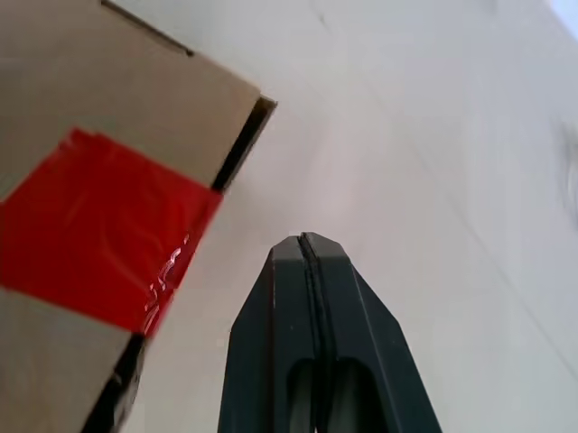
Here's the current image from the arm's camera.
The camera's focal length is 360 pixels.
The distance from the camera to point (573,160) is 32.6 cm.
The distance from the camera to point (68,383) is 7.8 cm.
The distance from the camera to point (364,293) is 7.0 cm.
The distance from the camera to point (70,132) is 10.0 cm.
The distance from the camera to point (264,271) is 7.7 cm.
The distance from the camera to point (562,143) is 32.9 cm.
